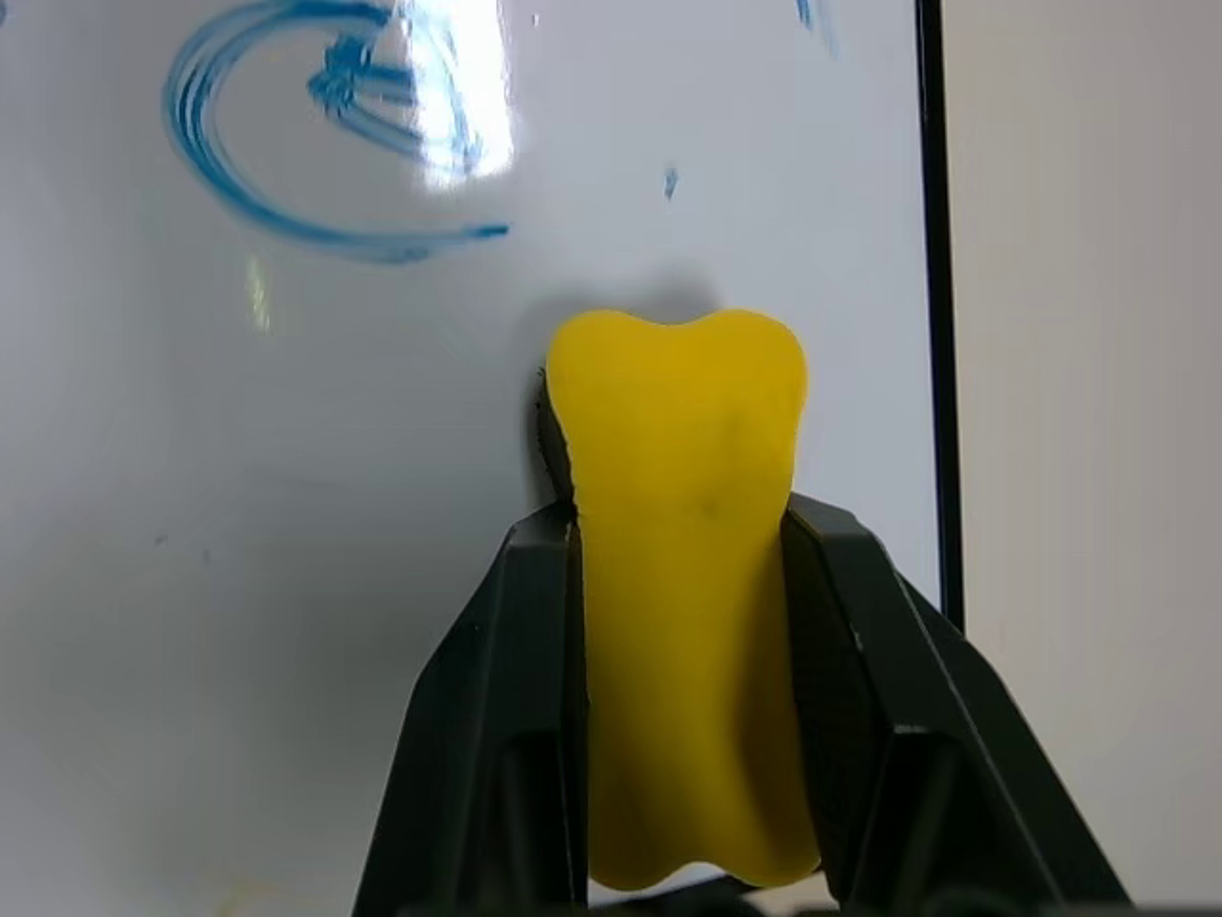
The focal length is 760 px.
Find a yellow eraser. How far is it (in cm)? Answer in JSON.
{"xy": [680, 574], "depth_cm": 8.4}
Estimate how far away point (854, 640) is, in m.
0.068
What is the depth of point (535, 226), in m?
0.098
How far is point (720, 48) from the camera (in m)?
0.100
